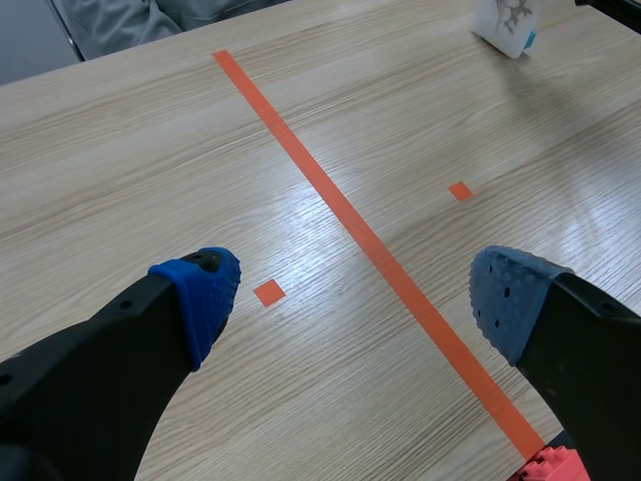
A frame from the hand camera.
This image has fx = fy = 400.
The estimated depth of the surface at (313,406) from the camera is 291 millimeters.
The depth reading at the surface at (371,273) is 348 millimeters.
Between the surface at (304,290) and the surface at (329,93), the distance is 258 millimeters.
